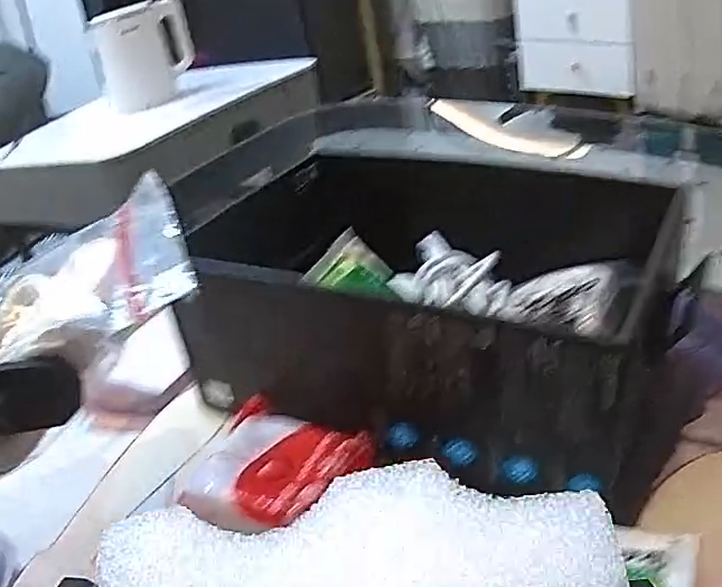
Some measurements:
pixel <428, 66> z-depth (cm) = 228
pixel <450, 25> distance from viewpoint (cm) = 210
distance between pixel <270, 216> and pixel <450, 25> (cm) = 200
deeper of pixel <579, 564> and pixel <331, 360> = pixel <331, 360>
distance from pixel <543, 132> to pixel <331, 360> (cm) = 44
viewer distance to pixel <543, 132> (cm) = 60
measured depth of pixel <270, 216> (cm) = 31
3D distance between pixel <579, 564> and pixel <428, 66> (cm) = 234
